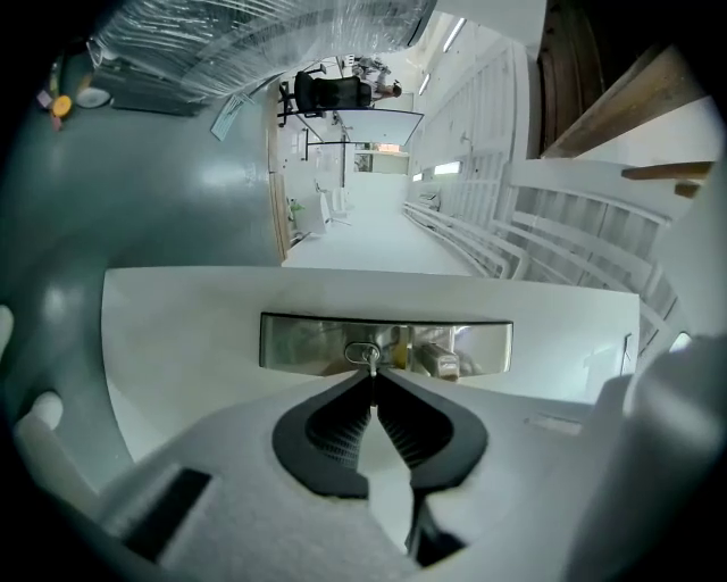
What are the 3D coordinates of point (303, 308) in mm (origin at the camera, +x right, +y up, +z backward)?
(-76, -25, -206)

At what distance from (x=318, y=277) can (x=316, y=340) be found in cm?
7.7

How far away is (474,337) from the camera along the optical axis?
0.191 metres

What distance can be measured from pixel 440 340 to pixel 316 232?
264.2 cm

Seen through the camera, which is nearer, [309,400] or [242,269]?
[309,400]

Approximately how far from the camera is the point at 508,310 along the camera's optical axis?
20.7 centimetres

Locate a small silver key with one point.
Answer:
(370,358)

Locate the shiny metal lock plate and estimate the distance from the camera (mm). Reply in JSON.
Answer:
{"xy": [307, 341], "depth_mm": 189}

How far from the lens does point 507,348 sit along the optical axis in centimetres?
19.8

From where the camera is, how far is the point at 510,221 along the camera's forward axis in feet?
4.685

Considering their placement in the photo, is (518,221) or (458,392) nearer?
(458,392)

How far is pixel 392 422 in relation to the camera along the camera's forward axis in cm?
8.7

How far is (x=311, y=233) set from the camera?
8.356 feet

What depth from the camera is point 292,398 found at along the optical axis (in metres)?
0.072

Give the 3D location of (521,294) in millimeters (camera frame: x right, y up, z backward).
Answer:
(244, -10, -212)

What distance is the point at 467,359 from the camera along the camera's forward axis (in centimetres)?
18.9

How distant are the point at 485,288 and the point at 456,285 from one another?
0.049 m

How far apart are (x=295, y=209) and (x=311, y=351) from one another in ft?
8.505

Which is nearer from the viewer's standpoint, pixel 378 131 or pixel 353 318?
pixel 353 318
